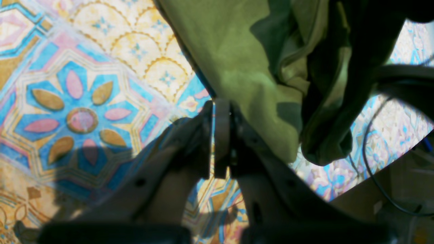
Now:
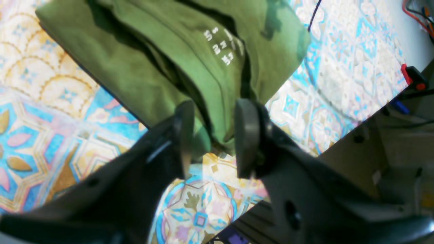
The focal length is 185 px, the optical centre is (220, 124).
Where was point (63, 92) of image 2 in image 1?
[164, 74]
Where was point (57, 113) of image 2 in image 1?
[156, 94]
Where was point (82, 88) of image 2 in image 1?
[180, 73]
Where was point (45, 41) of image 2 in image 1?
[156, 21]
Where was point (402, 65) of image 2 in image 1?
out of view
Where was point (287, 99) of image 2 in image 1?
hidden
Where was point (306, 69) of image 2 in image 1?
hidden
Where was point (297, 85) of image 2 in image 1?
hidden
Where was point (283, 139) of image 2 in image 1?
on the gripper
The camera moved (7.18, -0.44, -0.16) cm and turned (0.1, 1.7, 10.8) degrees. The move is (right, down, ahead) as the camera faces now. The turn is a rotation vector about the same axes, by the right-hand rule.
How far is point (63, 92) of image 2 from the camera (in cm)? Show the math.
Match in image 1: (164, 74)
Lens distortion: small
Without the rotation = (164, 74) rotated by (-0.1, -1.7, -10.8) degrees = (150, 86)
Disparity in x = 150 - 63 = 87 px
Pixels from centre = 150 - 220 = -70 px
Depth = (focal length · move right - pixels from centre · move ahead) / disparity = (185 · 7.18 - (-70) · (-0.16)) / 87 = (1328.3 - 11.2) / 87 = 1317.1 / 87 = 15.1 cm
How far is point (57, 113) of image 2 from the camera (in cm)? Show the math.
Match in image 1: (156, 94)
Lens distortion: small
Without the rotation = (156, 94) rotated by (-0.1, -1.7, -10.8) degrees = (145, 107)
Disparity in x = 145 - 57 = 88 px
Pixels from centre = 145 - 220 = -75 px
Depth = (focal length · move right - pixels from centre · move ahead) / disparity = (185 · 7.18 - (-75) · (-0.16)) / 88 = (1328.3 - 12) / 88 = 1316.3 / 88 = 15.0 cm
